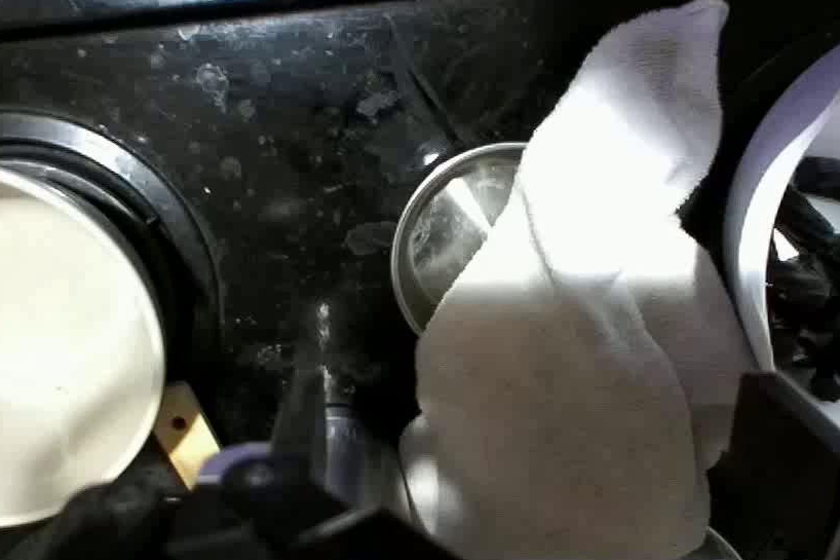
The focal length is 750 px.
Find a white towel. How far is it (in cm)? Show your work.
Location: (566, 425)
Opposite edges: (466, 264), (731, 302)
Span in the image = √((731 − 466)² + (302 − 264)²) = 268 px
Physical span ≈ 11.9 cm
Distance = focal length × physical span ÷ span in the image = 750 × 11.9 ÷ 268 = 33.3 cm
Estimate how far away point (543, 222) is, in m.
0.33
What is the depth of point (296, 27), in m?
0.36
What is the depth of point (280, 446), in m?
0.13
